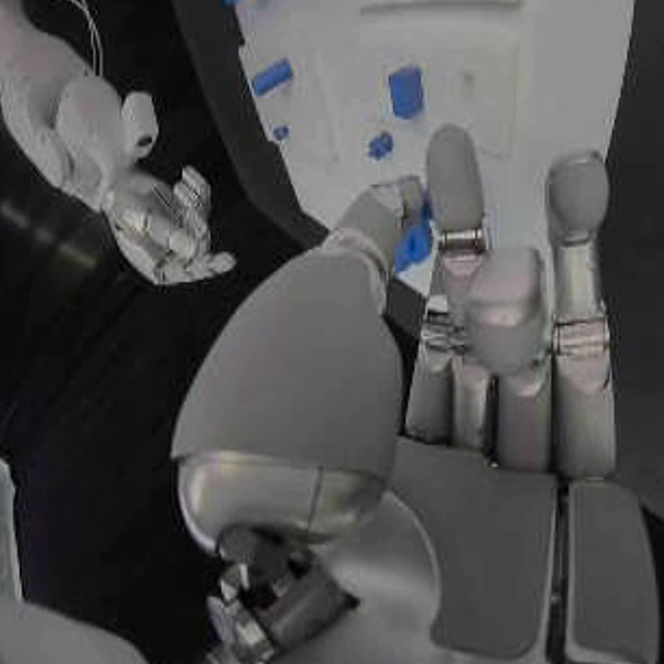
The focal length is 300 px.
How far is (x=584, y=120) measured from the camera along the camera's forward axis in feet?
0.268

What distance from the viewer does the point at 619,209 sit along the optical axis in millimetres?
92

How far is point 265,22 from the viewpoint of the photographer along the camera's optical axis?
21.9 centimetres

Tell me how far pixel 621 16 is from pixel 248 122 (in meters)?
0.494

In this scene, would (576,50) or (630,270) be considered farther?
(630,270)

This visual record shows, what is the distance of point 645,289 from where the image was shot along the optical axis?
0.100 m

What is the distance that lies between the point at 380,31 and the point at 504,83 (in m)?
0.086

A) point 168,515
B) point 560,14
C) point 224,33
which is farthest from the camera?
point 168,515

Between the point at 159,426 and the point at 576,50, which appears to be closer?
the point at 576,50

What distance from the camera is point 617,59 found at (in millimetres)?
55

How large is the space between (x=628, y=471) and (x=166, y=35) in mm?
1124

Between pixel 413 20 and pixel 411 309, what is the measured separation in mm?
294

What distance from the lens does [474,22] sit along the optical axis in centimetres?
9.4

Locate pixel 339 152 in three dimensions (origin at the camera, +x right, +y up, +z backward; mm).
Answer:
(3, 137, -261)

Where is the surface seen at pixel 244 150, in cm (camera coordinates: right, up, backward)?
(-18.9, 28.1, -53.7)

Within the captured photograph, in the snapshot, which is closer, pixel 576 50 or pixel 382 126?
pixel 576 50

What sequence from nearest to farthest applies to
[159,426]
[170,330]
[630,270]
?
[630,270] < [159,426] < [170,330]

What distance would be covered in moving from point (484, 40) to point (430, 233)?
136 mm

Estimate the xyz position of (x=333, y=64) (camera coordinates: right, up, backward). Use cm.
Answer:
(-0.7, 16.4, -18.8)

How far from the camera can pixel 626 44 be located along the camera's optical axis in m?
0.048

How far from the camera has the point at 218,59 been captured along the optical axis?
0.386 metres

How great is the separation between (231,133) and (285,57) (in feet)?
1.274

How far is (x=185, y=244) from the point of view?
10.15 inches
